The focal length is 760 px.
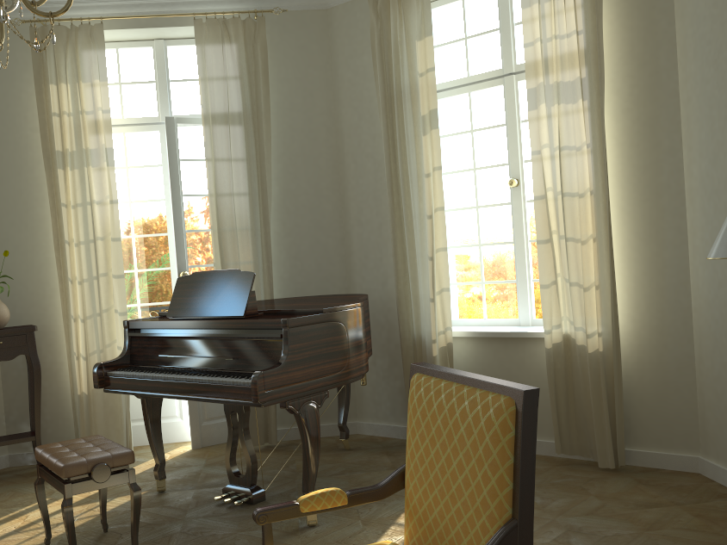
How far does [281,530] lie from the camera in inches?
162

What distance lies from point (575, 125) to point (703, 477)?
2257 millimetres

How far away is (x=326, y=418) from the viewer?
20.6 feet

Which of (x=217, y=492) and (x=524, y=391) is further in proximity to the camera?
(x=217, y=492)

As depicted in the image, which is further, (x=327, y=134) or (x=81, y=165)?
(x=327, y=134)

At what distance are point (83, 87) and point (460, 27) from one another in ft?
9.61

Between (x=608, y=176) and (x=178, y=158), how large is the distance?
3319mm

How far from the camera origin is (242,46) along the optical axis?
602cm

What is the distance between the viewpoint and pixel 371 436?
619 centimetres

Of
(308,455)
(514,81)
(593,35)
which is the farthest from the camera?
(514,81)

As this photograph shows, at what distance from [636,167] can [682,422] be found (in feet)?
5.23

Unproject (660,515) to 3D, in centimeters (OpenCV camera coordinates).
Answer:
(154, 126, 397)

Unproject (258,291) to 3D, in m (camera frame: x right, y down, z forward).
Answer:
(-0.83, 0.15, 6.07)

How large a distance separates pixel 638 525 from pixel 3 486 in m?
4.30

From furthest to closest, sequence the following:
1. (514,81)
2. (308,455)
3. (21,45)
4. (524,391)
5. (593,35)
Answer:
(21,45), (514,81), (593,35), (308,455), (524,391)

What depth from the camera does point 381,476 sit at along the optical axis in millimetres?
5020

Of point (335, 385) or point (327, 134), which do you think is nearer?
point (335, 385)

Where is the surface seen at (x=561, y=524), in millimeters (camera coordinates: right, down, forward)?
(1019, 1301, 3928)

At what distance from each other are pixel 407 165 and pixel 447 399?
3676mm

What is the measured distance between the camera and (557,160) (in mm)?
4928

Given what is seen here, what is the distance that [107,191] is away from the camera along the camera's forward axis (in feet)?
19.6

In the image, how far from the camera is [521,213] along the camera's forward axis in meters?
5.59

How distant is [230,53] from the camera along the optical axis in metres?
6.02
